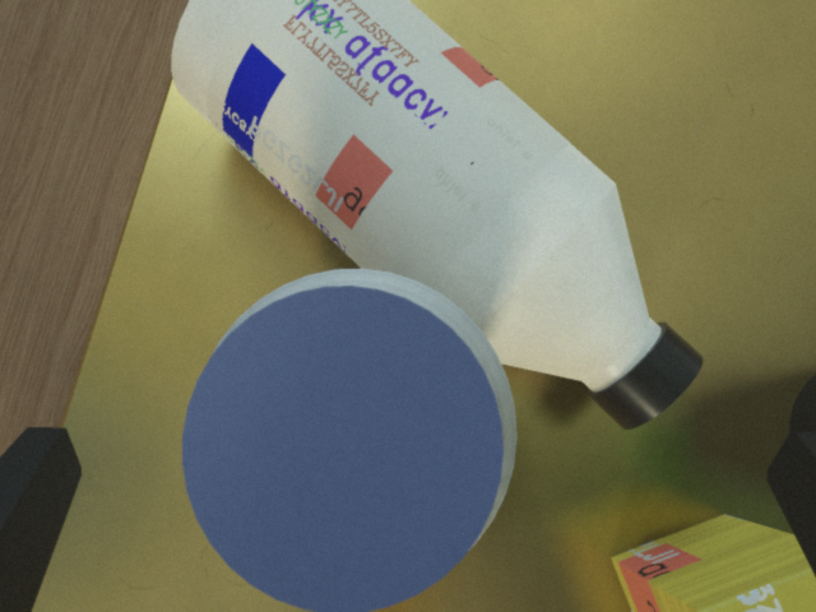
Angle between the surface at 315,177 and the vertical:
34°
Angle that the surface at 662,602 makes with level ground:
90°
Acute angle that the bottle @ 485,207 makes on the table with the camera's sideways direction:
44°
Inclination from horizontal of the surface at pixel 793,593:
0°
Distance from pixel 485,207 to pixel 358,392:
108 mm
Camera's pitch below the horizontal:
80°
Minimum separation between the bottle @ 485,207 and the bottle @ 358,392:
5 mm
